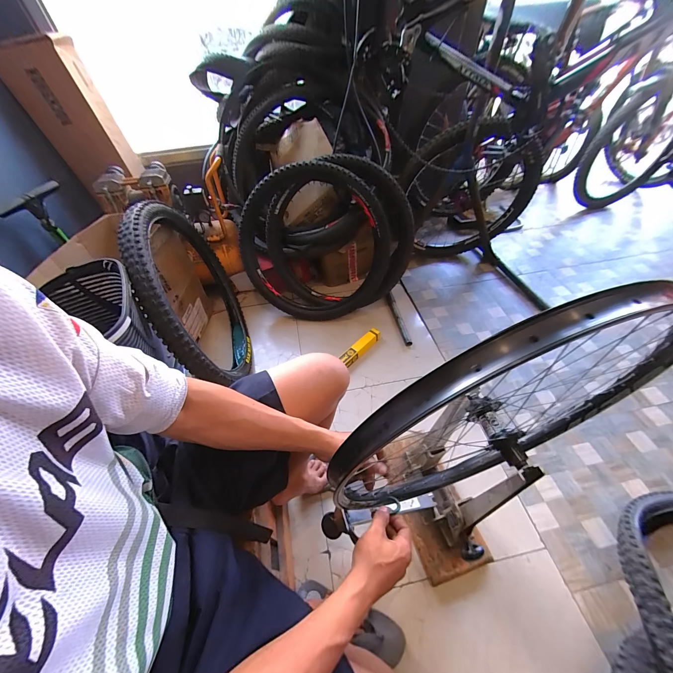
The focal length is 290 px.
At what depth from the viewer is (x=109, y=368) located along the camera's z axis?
0.28m

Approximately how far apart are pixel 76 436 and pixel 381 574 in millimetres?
392

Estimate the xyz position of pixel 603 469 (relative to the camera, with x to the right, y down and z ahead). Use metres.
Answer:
(0.860, 0.431, 0.921)

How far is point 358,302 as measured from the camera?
1403 mm

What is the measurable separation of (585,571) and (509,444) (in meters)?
0.68

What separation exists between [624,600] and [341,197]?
4.939ft

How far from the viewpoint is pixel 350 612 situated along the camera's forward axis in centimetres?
34.0

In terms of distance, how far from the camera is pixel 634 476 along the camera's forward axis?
903mm

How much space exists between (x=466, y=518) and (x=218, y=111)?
5.544 ft

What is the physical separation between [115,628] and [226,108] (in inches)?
64.26

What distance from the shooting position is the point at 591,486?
2.928 ft

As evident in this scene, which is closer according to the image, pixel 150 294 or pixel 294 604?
pixel 294 604

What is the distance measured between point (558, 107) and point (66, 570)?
4.408 feet

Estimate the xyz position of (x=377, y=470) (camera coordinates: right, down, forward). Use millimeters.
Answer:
(73, 242, 514)

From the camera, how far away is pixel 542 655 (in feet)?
2.17

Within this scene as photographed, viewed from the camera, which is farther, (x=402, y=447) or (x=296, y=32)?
(x=296, y=32)

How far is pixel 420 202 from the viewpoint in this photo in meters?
1.55

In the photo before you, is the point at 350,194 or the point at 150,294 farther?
the point at 350,194

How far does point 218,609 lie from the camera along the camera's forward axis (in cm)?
35.6

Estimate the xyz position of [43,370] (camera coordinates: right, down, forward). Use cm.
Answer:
(-22.3, 2.6, 21.7)

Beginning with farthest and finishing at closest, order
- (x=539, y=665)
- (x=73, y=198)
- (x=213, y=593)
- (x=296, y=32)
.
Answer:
1. (x=73, y=198)
2. (x=296, y=32)
3. (x=539, y=665)
4. (x=213, y=593)

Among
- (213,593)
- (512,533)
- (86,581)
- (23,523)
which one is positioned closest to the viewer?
(23,523)

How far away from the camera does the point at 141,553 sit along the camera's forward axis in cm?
29.2
